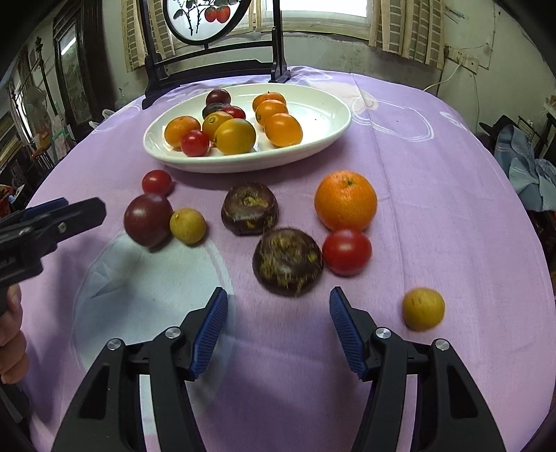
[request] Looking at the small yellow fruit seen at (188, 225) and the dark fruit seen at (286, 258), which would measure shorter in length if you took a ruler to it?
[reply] the small yellow fruit
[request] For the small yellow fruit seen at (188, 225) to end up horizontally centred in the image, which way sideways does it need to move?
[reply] right
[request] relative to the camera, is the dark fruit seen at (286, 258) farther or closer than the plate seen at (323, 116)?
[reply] closer
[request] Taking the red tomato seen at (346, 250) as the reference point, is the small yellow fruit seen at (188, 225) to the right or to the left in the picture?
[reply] left
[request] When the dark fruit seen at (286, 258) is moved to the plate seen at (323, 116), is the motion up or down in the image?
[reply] up
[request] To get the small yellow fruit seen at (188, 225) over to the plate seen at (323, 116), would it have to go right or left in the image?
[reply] right
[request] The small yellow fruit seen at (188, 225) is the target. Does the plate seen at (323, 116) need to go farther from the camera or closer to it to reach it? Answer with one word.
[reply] closer
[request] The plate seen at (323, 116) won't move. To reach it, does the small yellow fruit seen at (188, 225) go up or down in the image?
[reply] up
